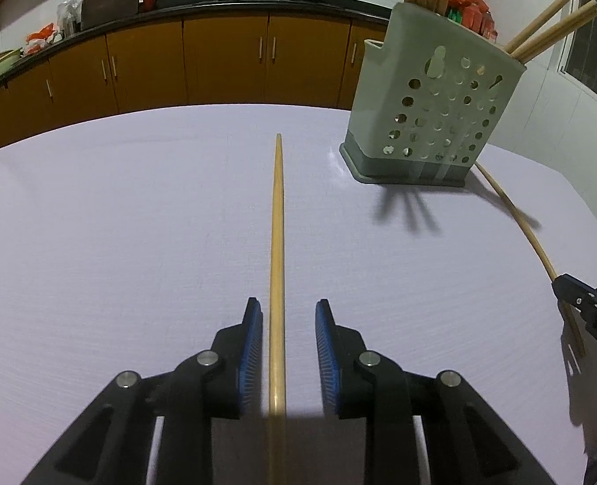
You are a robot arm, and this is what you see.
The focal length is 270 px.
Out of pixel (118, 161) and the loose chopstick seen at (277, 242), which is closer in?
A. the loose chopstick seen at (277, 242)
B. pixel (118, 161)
A

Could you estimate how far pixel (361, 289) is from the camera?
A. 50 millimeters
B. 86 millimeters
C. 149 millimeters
C

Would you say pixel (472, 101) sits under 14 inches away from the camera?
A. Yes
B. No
A

